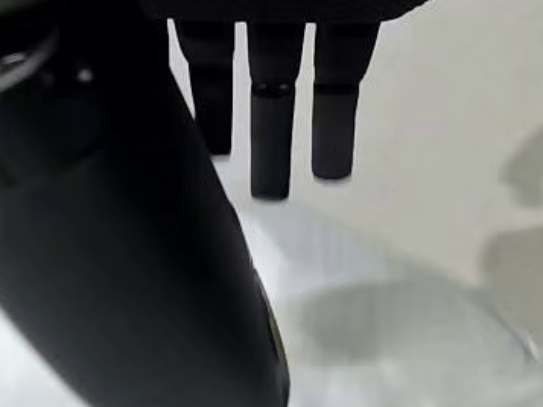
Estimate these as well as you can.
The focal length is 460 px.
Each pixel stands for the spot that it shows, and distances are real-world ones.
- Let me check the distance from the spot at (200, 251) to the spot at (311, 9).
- 4.6 centimeters
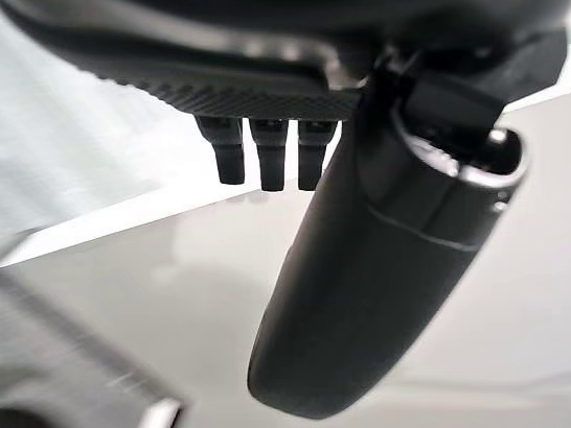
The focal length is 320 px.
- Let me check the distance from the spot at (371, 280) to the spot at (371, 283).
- 0.1 centimeters
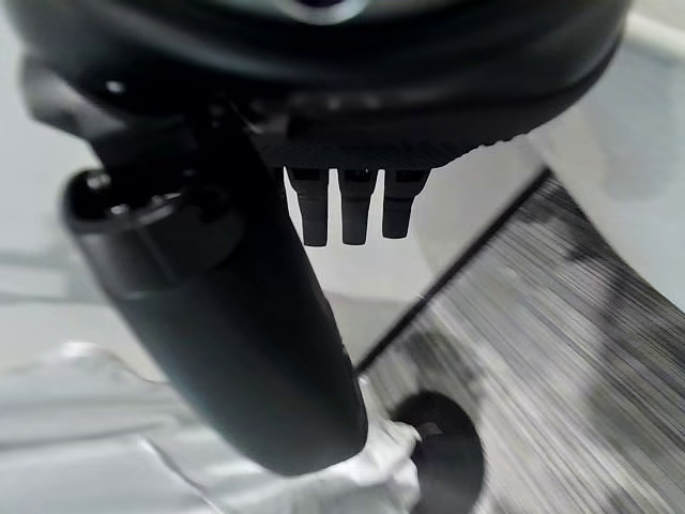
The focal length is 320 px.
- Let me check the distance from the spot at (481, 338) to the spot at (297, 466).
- 73.5 centimeters
